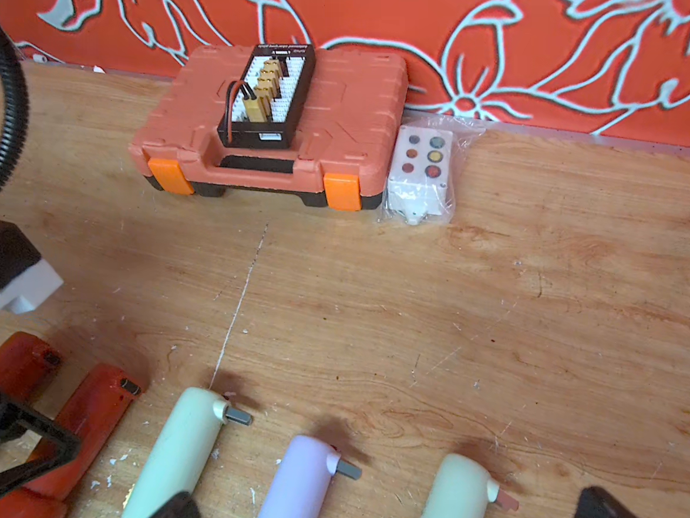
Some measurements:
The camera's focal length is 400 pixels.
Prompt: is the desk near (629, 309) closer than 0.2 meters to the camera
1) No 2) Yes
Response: 1

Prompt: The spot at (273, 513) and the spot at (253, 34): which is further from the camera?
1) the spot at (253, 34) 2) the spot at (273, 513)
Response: 1

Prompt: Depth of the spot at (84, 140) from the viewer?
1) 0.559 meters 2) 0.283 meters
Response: 1

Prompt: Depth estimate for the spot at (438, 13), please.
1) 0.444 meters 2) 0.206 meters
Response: 1

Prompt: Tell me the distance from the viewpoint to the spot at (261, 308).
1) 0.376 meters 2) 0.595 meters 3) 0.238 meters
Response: 1

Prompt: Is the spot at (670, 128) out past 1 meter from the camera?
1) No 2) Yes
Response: 1

